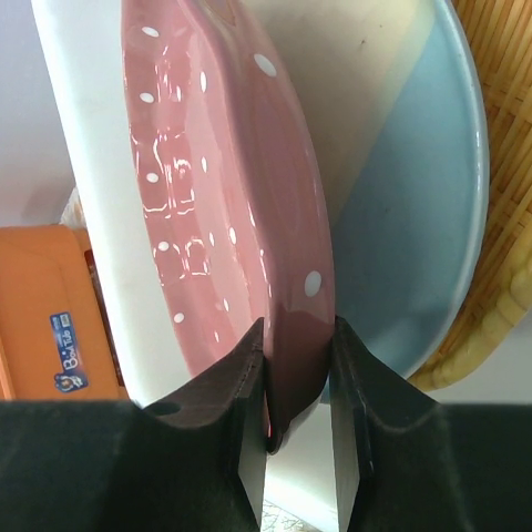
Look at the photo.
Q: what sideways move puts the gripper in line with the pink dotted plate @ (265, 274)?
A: Left by 0.9 centimeters
